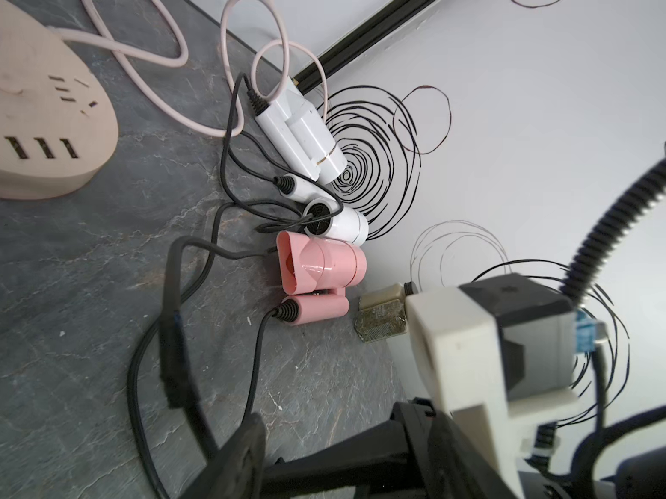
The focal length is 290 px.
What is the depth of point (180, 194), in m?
0.270
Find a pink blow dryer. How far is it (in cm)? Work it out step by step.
Pixel: (321, 264)
Endpoints: (320, 238), (327, 318)
Apparent size = √((327 − 320)² + (318 − 238)²) = 80 px
Physical size ≈ 10.1 cm
Distance from the camera = focal length × physical size / apparent size = 290 × 10.1 / 80 = 36.6 cm
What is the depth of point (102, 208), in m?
0.208
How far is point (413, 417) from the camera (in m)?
0.144
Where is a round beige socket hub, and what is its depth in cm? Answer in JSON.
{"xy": [28, 114], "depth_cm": 16.2}
